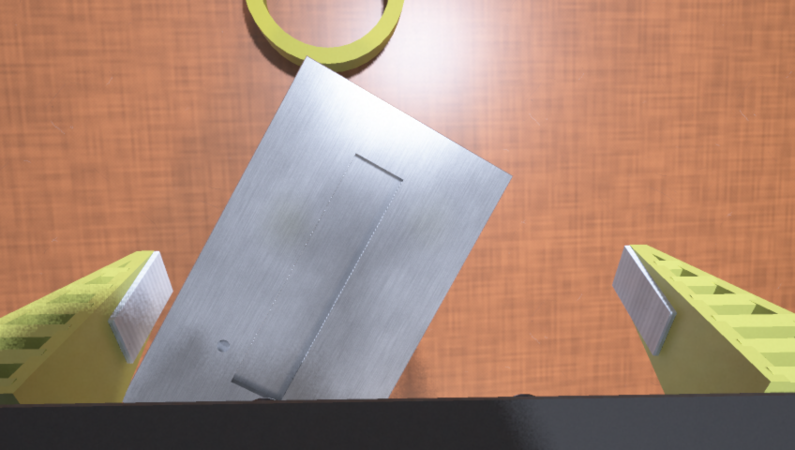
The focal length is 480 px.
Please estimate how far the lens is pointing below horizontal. Roughly 82 degrees.
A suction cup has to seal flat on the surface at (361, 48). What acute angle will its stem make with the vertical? Roughly 1 degree.
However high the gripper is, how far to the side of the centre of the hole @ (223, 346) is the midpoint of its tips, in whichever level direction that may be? Roughly 11 cm.
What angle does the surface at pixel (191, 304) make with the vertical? Roughly 90 degrees.
